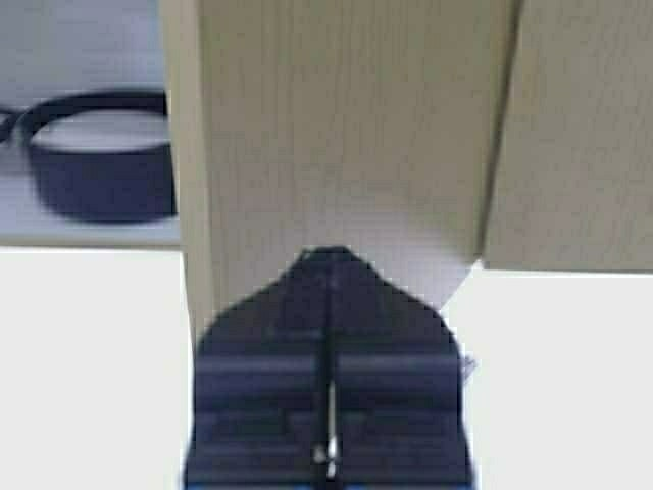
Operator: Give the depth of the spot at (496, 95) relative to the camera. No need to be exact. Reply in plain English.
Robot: Looks like 57 cm.
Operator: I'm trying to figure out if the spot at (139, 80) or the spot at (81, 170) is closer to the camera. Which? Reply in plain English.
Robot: I'd say the spot at (81, 170).
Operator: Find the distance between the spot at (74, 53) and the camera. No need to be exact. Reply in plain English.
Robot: That's 88 cm.
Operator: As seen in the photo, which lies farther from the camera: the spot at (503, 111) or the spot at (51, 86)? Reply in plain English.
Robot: The spot at (51, 86) is farther.
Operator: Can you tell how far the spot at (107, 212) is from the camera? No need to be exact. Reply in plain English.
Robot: Roughly 70 cm from the viewpoint.
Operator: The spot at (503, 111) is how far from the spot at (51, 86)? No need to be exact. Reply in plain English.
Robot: It comes to 64 cm.
